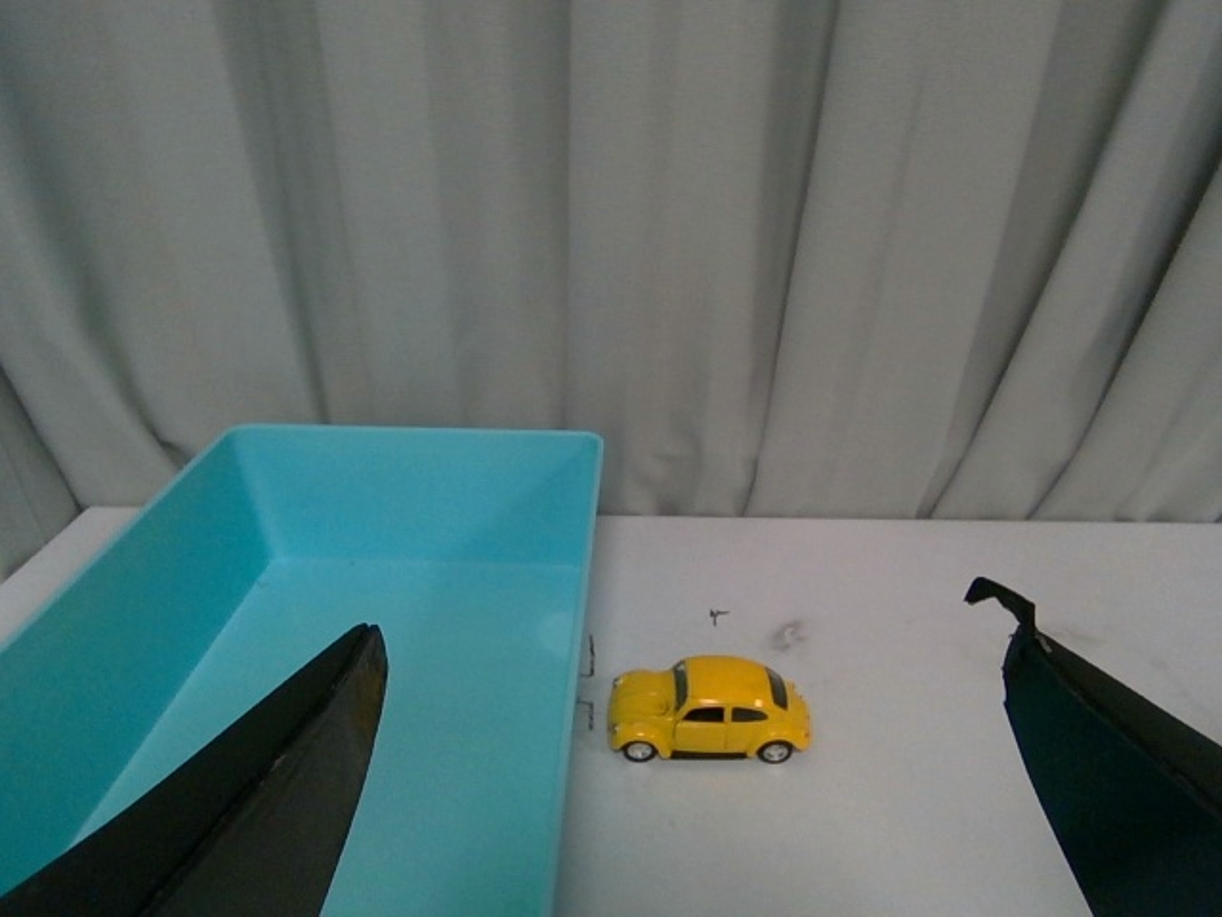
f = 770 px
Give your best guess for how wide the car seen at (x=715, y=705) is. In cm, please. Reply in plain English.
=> I'd say 4.9 cm.
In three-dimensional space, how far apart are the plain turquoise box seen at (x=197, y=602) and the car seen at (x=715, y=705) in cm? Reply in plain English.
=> 30.2 cm
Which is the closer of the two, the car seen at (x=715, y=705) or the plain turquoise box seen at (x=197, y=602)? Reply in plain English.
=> the car
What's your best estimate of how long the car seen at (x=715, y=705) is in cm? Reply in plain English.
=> Somewhere around 10.1 cm.
